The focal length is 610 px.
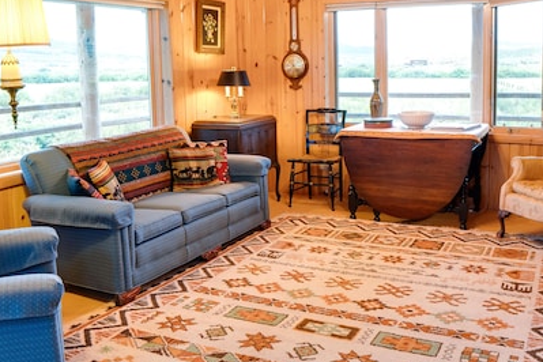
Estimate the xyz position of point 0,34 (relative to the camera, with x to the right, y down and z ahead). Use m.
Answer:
(-1.33, -0.72, 3.02)

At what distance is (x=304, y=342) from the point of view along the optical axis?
2834mm

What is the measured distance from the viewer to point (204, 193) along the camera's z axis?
4178mm

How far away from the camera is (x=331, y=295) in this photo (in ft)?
11.0

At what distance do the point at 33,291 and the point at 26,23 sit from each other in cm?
156

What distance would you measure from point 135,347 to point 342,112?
3.37 meters

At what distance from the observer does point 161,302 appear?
3345 millimetres

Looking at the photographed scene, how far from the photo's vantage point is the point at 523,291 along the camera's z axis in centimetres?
334

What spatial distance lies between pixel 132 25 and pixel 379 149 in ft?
7.18

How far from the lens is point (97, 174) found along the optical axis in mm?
3688

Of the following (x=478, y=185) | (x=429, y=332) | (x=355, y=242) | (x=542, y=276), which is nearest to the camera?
(x=429, y=332)

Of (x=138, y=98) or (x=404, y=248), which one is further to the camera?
(x=138, y=98)

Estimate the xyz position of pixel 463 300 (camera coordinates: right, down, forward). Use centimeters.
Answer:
(101, 62, 325)

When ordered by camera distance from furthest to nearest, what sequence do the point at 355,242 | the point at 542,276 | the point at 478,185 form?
the point at 478,185
the point at 355,242
the point at 542,276

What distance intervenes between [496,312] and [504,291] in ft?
0.99

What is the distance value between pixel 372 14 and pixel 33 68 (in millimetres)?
2985

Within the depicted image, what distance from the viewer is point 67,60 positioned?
14.1ft

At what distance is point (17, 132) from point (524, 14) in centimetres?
400

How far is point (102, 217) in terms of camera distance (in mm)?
3248

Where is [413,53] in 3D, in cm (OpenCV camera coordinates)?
(127, -114, 541)

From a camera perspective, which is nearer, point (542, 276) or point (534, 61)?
point (542, 276)

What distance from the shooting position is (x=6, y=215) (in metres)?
3.83

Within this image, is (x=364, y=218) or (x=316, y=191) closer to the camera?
(x=364, y=218)
